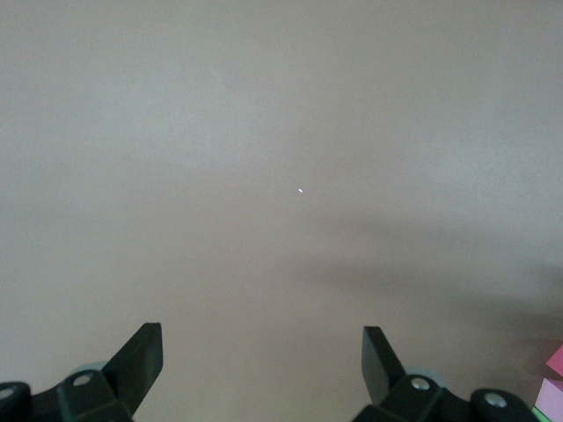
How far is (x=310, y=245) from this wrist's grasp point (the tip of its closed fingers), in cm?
45.4

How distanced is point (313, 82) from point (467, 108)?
0.876 ft

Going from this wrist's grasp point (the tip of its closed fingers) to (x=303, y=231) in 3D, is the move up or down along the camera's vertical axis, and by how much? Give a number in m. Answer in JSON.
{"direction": "up", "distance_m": 0.032}

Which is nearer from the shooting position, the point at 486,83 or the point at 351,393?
the point at 486,83

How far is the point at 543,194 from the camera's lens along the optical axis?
0.59 metres

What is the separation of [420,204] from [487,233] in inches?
5.30

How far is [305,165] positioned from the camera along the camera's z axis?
1.957 ft

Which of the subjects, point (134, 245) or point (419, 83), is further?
point (134, 245)

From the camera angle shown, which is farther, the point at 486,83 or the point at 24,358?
the point at 24,358

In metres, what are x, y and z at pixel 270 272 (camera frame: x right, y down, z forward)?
(-0.025, 0.106, 0.622)

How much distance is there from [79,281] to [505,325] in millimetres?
797

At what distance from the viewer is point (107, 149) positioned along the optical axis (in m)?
0.60

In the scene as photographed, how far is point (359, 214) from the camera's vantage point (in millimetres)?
606

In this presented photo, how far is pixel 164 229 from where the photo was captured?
0.61 meters

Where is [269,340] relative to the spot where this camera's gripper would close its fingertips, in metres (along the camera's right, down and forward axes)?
(-0.017, 0.175, 0.476)

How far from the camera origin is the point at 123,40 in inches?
22.60

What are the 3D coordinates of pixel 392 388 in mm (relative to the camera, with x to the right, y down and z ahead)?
(36, 58, 113)

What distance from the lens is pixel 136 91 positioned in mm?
584

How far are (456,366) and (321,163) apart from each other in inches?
18.07

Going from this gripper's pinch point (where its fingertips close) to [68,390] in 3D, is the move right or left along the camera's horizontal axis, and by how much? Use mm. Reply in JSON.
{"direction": "left", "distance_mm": 53}

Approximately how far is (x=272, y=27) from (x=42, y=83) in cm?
40.8

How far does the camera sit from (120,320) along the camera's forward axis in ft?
2.10

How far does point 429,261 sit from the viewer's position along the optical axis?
2.015 feet

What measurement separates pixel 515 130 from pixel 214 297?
0.61 metres

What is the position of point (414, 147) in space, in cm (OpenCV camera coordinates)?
(22.6, -11.7, 58.8)
